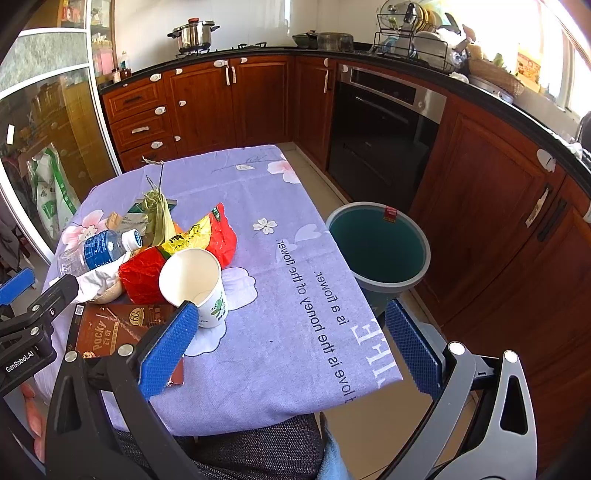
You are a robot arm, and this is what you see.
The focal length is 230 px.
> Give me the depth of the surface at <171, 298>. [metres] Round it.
The surface at <171, 298> is at a depth of 0.20m.
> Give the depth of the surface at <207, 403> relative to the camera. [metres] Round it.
From the viewpoint of this photo, the surface at <207, 403> is 0.19m away.
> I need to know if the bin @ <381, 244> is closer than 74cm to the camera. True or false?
true
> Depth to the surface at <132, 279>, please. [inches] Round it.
The surface at <132, 279> appears at a camera distance of 9in.
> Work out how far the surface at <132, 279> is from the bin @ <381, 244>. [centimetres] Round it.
The direct distance between the surface at <132, 279> and the bin @ <381, 244> works out to 54cm.
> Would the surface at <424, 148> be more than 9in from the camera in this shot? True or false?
true
